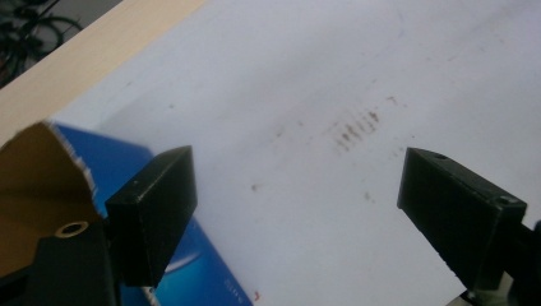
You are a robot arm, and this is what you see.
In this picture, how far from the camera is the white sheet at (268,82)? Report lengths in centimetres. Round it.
37cm
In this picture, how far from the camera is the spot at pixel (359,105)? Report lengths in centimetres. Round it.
36cm
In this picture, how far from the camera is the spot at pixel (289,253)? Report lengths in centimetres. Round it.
35cm
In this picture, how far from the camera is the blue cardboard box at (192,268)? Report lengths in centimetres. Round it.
29cm
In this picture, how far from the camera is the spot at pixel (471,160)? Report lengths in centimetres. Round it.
35cm
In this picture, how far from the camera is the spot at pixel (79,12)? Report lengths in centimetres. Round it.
114cm
